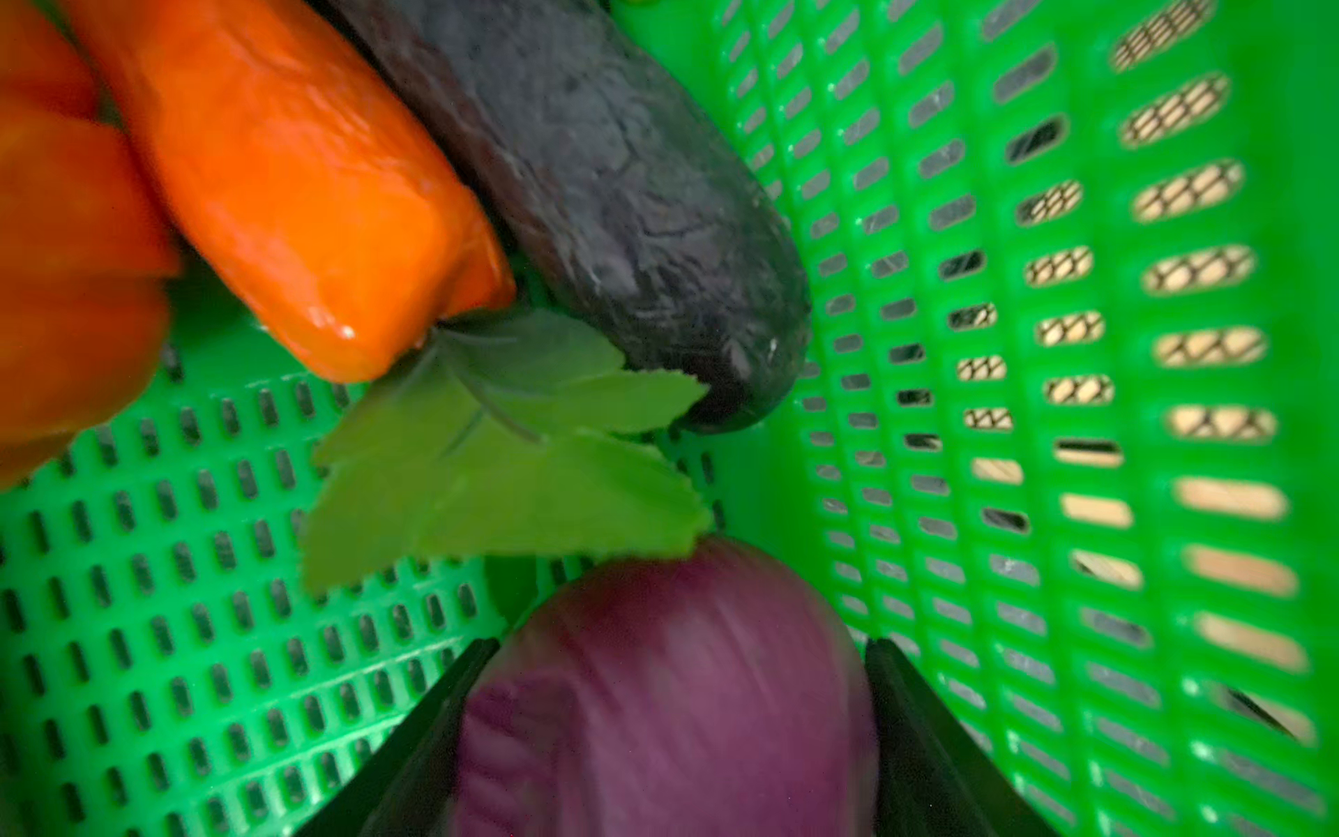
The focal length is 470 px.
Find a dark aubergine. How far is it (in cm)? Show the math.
Pixel: (648, 228)
Opposite edges: (512, 230), (683, 88)
Size in pixels = √((683 - 512)² + (230 - 88)²) = 222 px
True size ≈ 3.6 cm
Distance from the camera = focal length × true size / size in pixels = 470 × 3.6 / 222 = 7.6 cm
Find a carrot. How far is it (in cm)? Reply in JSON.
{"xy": [314, 193], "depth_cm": 6.5}
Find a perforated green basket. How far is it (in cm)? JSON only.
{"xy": [1043, 466], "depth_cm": 6.4}
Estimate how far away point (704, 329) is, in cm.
7.6
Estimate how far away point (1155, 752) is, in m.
0.061
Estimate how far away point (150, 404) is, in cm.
8.9
